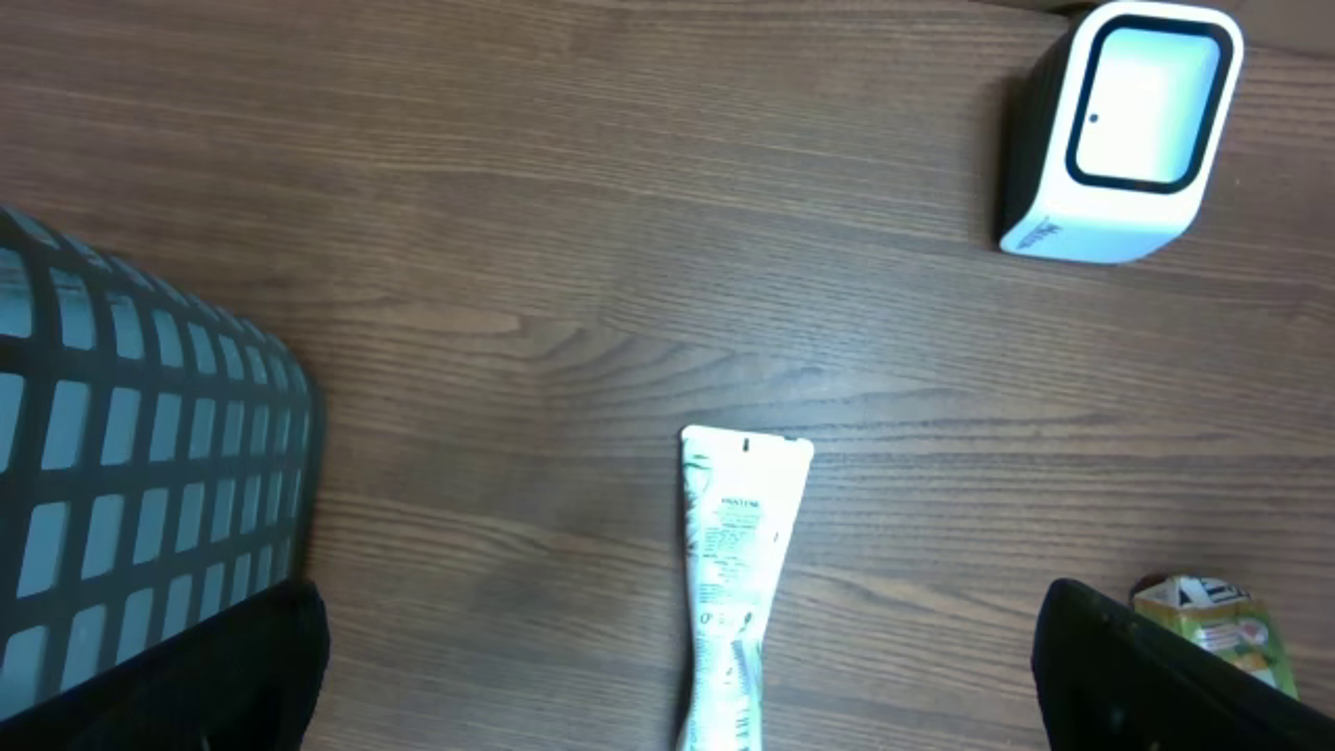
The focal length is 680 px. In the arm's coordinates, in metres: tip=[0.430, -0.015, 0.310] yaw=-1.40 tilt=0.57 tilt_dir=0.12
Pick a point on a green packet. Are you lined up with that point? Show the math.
Green packet: pixel (1198, 606)
Spot straight below the gripper: (649, 491)
Offset right in the picture ≈ 0.311 m
Offset up in the picture ≈ -0.059 m
Picture right, in the arm's axes = (cos(yaw), sin(yaw)) = (cos(-1.40), sin(-1.40)) = (0.170, -0.985)
Picture up, in the arm's axes = (-sin(yaw), cos(yaw)) = (0.985, 0.170)
Move = offset right * picture right + offset up * picture up = 0.311 * (0.170, -0.985) + (-0.059) * (0.985, 0.170) = (-0.005, -0.316) m
Target = tip + move = (0.430, -0.015) + (-0.005, -0.316) = (0.425, -0.331) m
Distance to move = sqrt((-0.005)^2 + (-0.316)^2) = 0.316 m
Lined up (within 0.02 m)? 0.316 >= 0.02, so no
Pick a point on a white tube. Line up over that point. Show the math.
White tube: pixel (743, 468)
Spot straight below the gripper: (649, 491)
Offset right in the picture ≈ 0.054 m
Offset up in the picture ≈ 0.016 m
Picture right, in the arm's axes = (cos(yaw), sin(yaw)) = (cos(-1.40), sin(-1.40)) = (0.170, -0.985)
Picture up, in the arm's axes = (-sin(yaw), cos(yaw)) = (0.985, 0.170)
Move = offset right * picture right + offset up * picture up = 0.054 * (0.170, -0.985) + 0.016 * (0.985, 0.170) = (0.025, -0.050) m
Target = tip + move = (0.430, -0.015) + (0.025, -0.050) = (0.455, -0.065) m
Distance to move = sqrt(0.025^2 + (-0.050)^2) = 0.056 m
Already lined up (within 0.02 m)? 0.056 >= 0.02, so no
